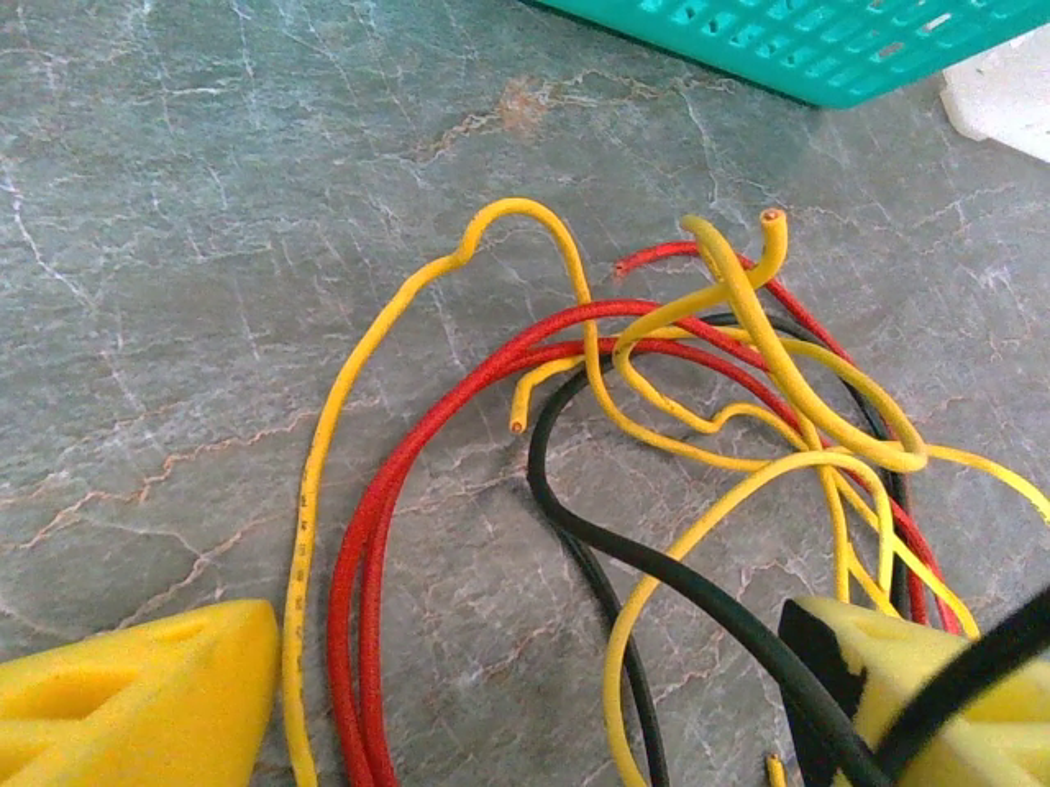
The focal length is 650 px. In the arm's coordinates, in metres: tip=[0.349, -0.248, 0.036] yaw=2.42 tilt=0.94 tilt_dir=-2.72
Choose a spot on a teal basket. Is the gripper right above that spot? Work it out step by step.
Teal basket: pixel (826, 53)
Spot straight below the gripper: (461, 636)
Error right in the image ~ 0.097 m
Error up in the image ~ 0.159 m
Image right, in the arm's axes = (cos(yaw), sin(yaw)) = (cos(2.42), sin(2.42)) = (-0.751, 0.661)
Image up, in the arm's axes = (-sin(yaw), cos(yaw)) = (-0.661, -0.751)
Move = error right * image right + error up * image up = 0.097 * (-0.751, 0.661) + 0.159 * (-0.661, -0.751) = (-0.178, -0.055) m
Target = tip + move = (0.349, -0.248) + (-0.178, -0.055) = (0.171, -0.303) m
Distance to move = sqrt((-0.178)**2 + (-0.055)**2) = 0.186 m
Lined up (within 0.02 m)? 0.186 >= 0.02, so no
